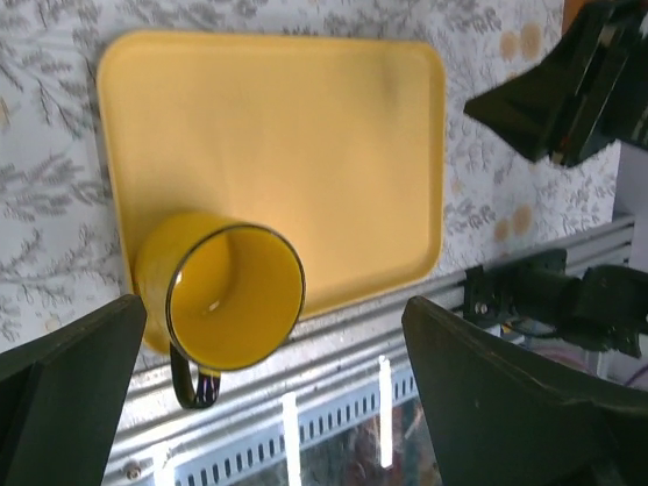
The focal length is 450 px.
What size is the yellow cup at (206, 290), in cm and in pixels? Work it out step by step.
True size ≈ 10.8 cm
Edge pixels: (154, 230), (264, 357)
Size in pixels = sqrt((264 - 154)^2 + (357 - 230)^2) = 168 px
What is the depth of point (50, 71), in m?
0.265
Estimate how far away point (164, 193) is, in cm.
31.1
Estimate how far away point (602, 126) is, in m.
0.274
